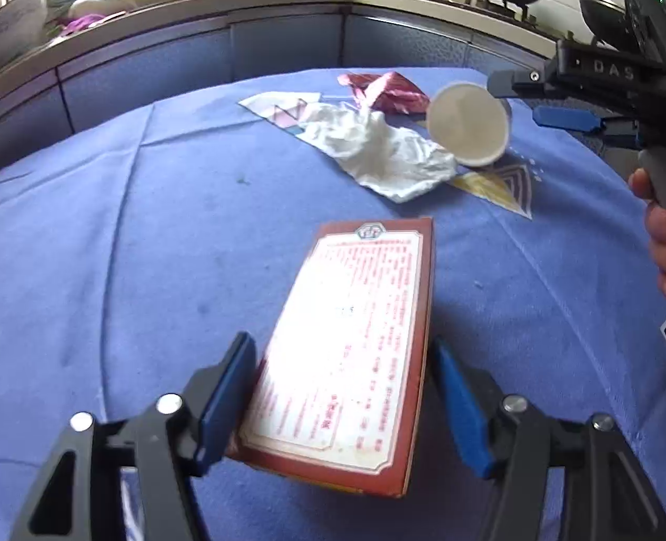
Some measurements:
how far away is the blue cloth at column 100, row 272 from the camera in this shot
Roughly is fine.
164 mm.
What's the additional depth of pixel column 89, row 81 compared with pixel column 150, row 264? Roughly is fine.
216 mm.
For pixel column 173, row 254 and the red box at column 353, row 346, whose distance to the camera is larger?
Pixel column 173, row 254.
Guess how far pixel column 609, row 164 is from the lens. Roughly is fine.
488 mm.
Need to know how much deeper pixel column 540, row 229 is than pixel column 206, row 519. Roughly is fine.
115 mm.
